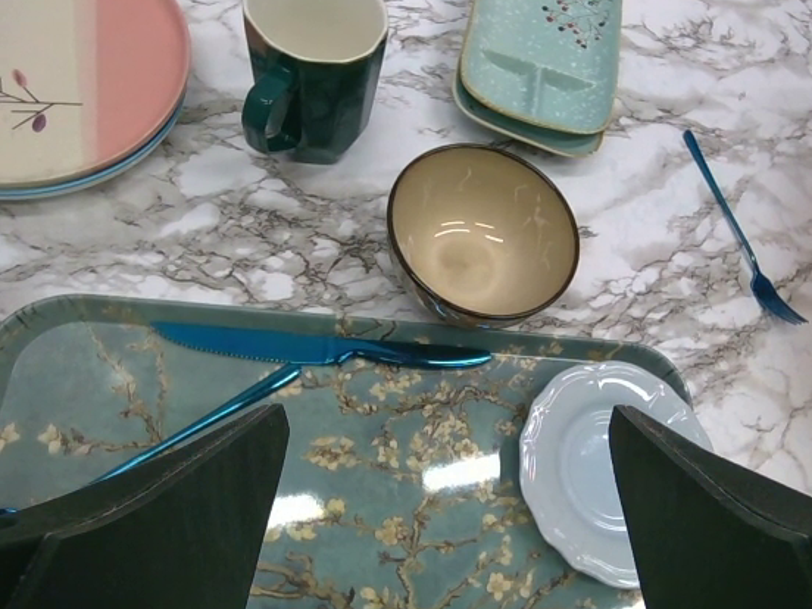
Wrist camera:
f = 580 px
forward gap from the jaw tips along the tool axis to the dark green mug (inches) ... 11
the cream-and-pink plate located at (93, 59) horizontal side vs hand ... left
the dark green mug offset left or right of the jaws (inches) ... 3 left
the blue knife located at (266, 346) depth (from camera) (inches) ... 14
